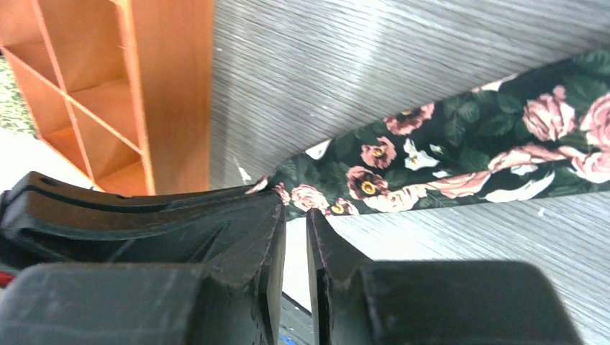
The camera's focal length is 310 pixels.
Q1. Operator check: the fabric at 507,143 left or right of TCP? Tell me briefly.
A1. Looks like right.

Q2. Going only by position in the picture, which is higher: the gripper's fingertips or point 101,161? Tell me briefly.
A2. Point 101,161 is higher in the picture.

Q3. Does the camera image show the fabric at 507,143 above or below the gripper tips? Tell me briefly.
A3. In the camera image, the fabric at 507,143 is above the gripper tips.

